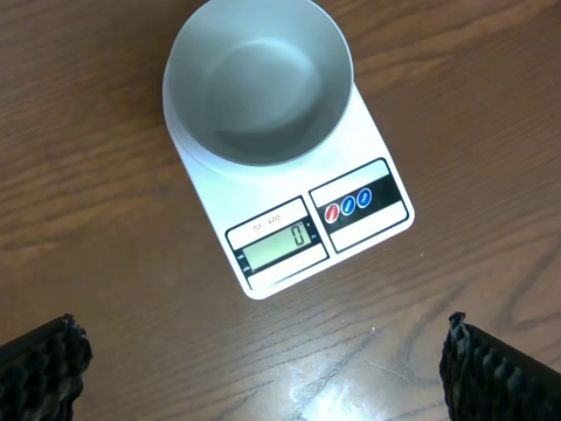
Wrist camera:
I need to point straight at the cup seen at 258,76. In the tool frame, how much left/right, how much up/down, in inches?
left by 0.3 inches and up by 1.4 inches

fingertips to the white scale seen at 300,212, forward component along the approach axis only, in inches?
7.8 inches

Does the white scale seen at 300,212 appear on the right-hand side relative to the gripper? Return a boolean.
true

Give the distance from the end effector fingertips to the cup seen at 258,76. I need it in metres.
0.235 metres

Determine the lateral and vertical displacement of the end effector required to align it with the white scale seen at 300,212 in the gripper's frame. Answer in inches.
right by 1.0 inches and down by 2.4 inches

